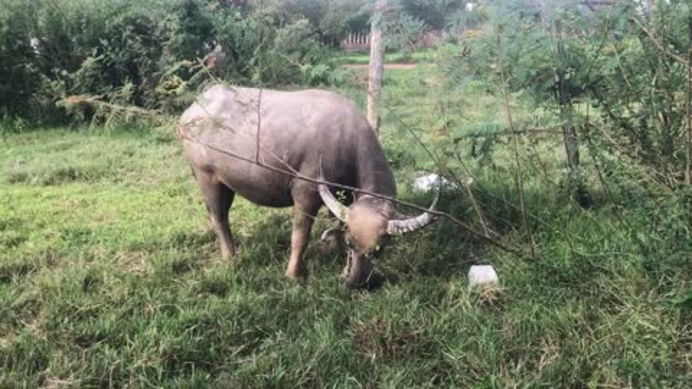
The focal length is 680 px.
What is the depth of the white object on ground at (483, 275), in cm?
436.3
